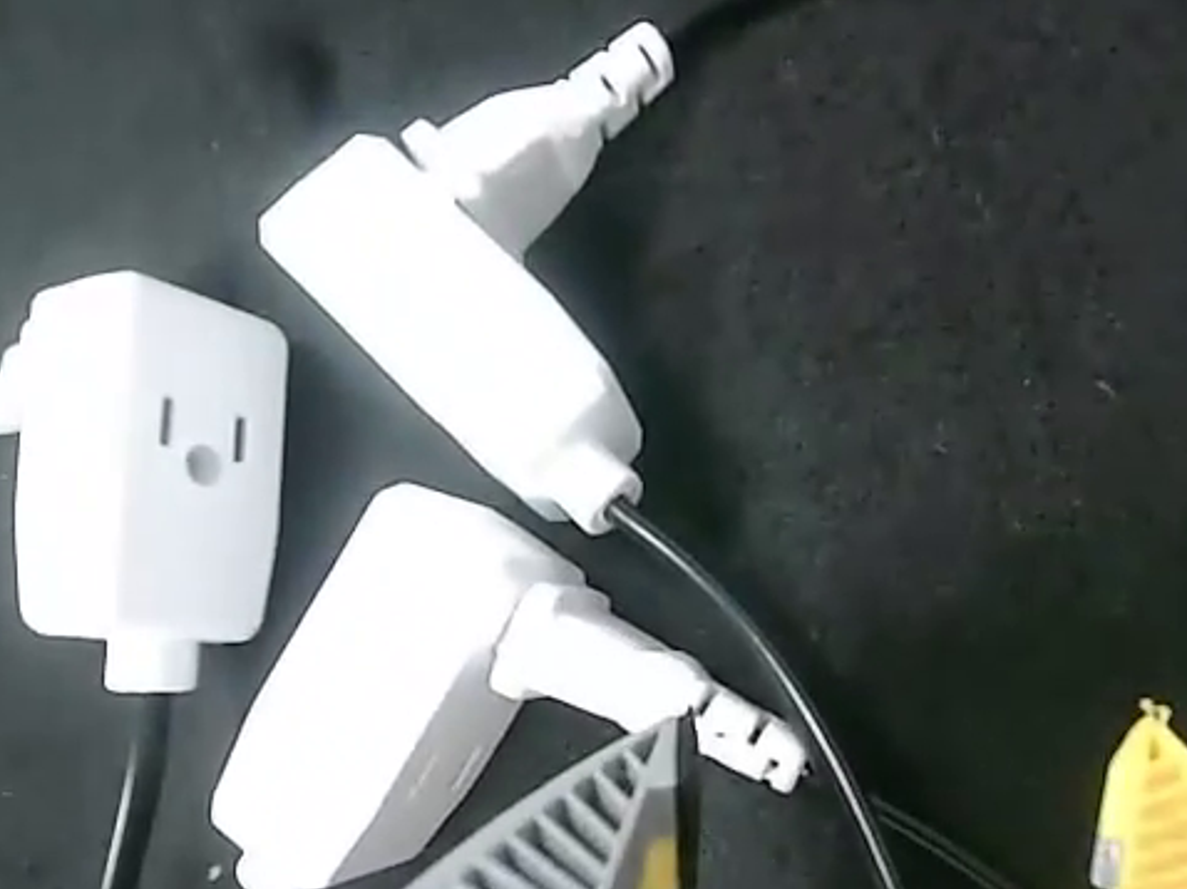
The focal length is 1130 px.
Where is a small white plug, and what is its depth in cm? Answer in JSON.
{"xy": [140, 386], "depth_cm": 15.1}
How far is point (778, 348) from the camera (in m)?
0.15
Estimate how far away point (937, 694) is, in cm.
14.0
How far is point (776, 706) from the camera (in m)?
0.15
